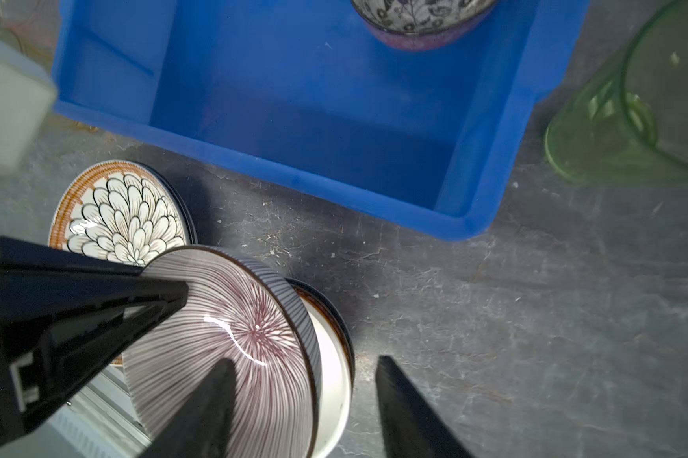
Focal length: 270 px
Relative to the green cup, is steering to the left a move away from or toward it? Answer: away from
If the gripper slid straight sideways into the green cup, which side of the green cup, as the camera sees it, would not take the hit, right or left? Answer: right
